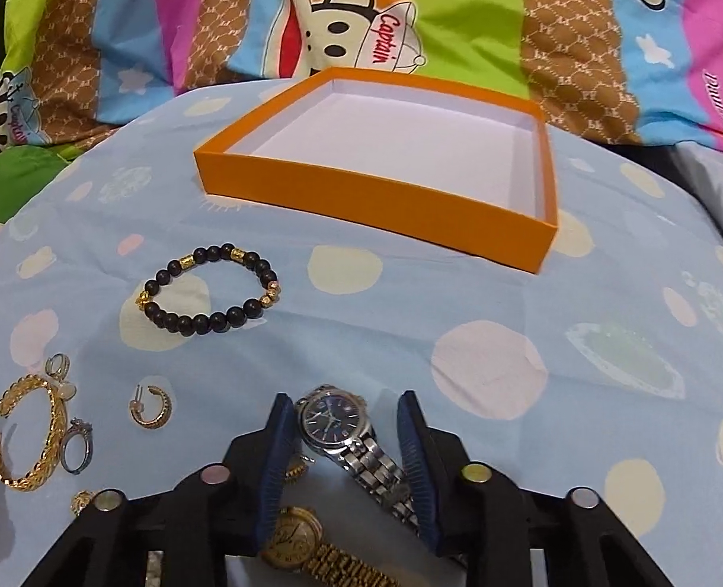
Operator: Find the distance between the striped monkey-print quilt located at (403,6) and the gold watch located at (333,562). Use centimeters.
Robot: Just about 53.5 cm.
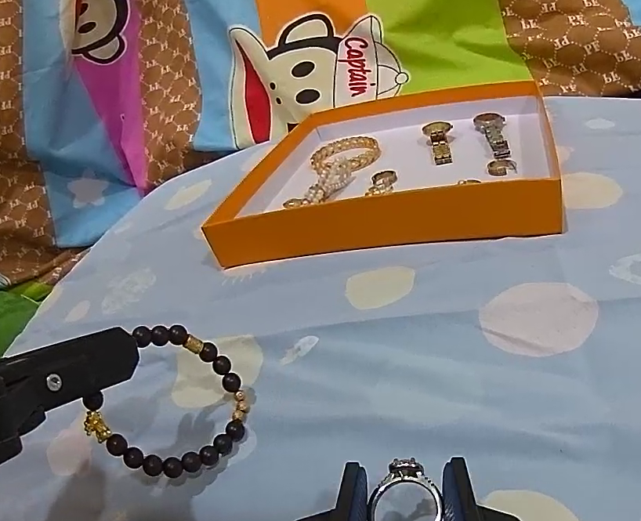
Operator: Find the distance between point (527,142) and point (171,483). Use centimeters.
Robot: Just about 31.3 cm.
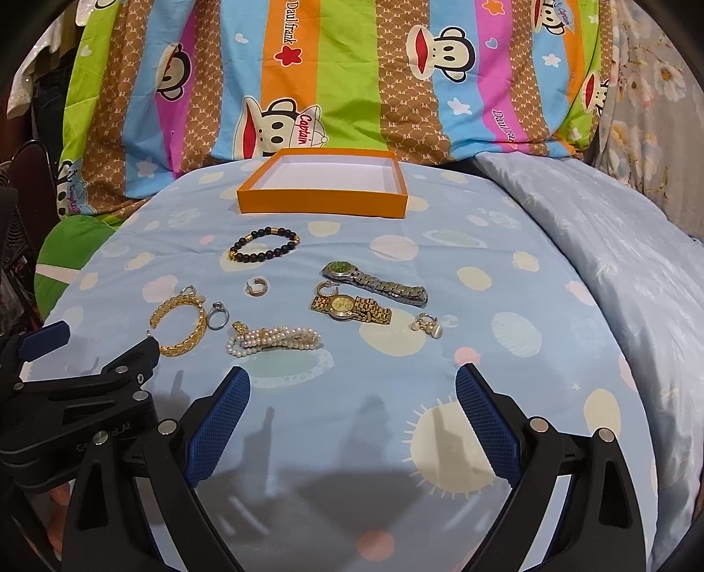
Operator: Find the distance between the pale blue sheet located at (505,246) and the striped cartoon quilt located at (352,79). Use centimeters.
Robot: Just about 52.5 cm.
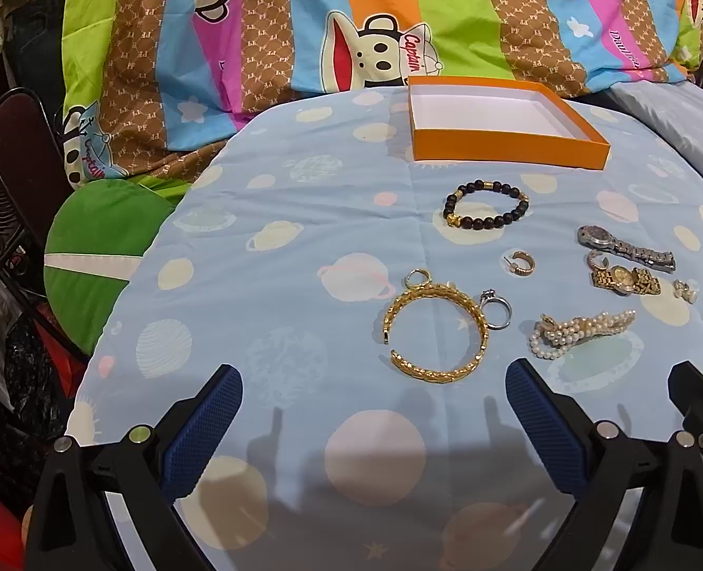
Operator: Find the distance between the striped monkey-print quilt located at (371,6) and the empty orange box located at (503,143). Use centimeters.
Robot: Just about 41.2 cm.
